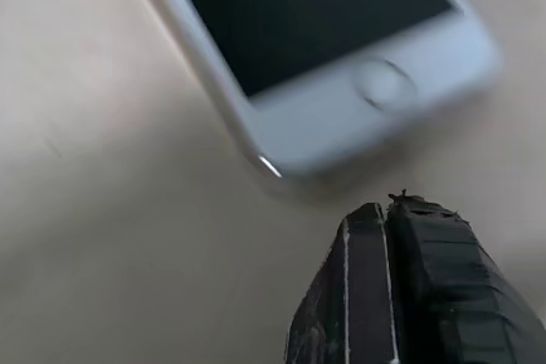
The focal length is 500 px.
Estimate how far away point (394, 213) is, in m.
0.08
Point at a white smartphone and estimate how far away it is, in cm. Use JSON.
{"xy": [389, 45], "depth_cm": 10.6}
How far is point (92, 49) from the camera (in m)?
0.10
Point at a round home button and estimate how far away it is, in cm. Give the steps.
Pixel: (384, 86)
Opposite edges: (362, 64), (403, 105)
Size in the image = sqrt((403 - 362)^2 + (105 - 64)^2) = 58 px
True size ≈ 1.2 cm
Depth = focal length * true size / size in the image = 500 * 1.2 / 58 = 10.3 cm
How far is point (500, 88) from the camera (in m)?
0.12
